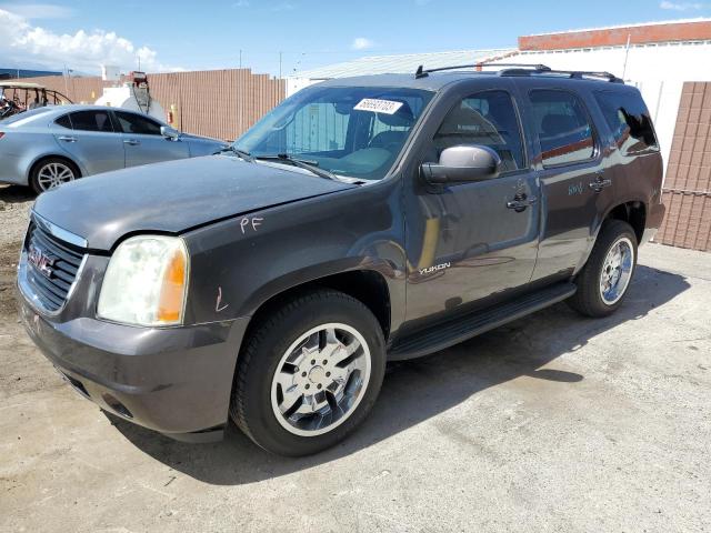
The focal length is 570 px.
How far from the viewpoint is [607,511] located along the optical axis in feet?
8.42

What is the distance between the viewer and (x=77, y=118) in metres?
8.94

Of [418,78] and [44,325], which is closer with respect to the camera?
[44,325]

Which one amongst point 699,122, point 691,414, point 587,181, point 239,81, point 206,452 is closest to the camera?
point 206,452

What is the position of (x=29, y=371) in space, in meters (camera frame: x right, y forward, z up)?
(-2.08, 3.63, -0.67)

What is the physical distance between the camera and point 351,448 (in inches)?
118

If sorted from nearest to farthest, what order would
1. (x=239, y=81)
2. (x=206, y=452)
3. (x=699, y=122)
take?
(x=206, y=452) → (x=699, y=122) → (x=239, y=81)

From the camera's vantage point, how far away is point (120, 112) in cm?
928

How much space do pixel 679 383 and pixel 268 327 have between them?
294cm

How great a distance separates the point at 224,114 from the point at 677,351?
1556 centimetres

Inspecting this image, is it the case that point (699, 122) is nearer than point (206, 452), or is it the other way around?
point (206, 452)

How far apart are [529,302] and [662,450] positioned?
1.29 meters

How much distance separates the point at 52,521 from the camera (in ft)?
7.86

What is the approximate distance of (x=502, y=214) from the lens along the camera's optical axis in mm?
3527

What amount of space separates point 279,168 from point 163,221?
985 mm

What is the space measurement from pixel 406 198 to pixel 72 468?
212cm

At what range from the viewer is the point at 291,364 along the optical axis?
8.91ft

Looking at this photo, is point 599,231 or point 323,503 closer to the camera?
point 323,503

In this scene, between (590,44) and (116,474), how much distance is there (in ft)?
48.2

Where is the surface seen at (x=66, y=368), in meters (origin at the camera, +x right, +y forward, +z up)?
(-1.26, 2.47, -0.44)

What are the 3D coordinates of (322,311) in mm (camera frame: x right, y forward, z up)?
(-155, 2684, -212)

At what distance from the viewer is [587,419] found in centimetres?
334

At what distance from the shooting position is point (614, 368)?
4.04 m
